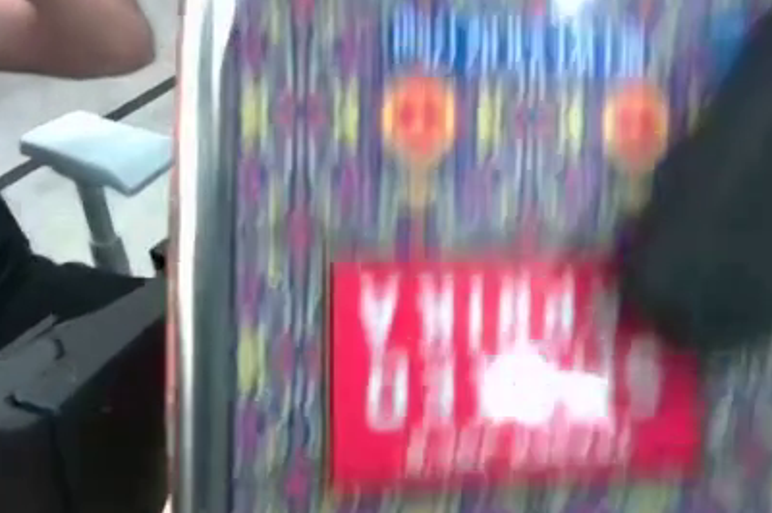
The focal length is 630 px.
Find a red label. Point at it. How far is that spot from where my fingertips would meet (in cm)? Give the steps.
Where the fingertips would meet: at (422, 287), depth: about 10.9 cm
Red label: at (504, 382), depth: about 6.3 cm
Ahead = object depth - fingertip depth = 6.3 - 10.9 = -4.6 cm
Right of the fingertips: about 0.4 cm
Down from the fingertips: about 0.2 cm
Distance = sqrt(ahead^2 + right^2 + down^2) = sqrt((-4.6)^2 + 0.4^2 + 0.2^2) = 4.6 cm
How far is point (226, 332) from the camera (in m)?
0.064
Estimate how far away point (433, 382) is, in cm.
6.4
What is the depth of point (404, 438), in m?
0.064
